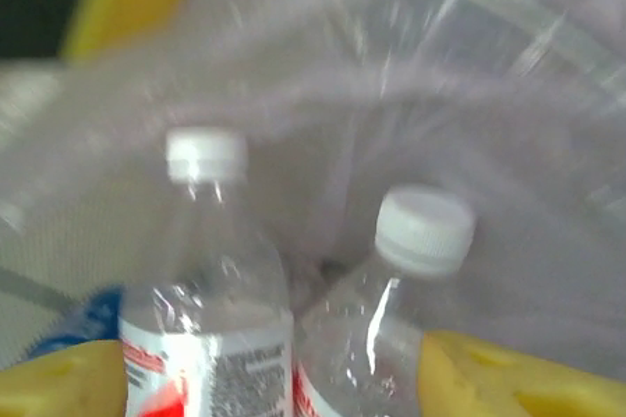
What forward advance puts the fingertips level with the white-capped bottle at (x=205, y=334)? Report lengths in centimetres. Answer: 7.1 cm.
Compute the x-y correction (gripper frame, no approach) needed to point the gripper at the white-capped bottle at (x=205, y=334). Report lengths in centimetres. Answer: 2.0 cm to the left and 6.1 cm down.
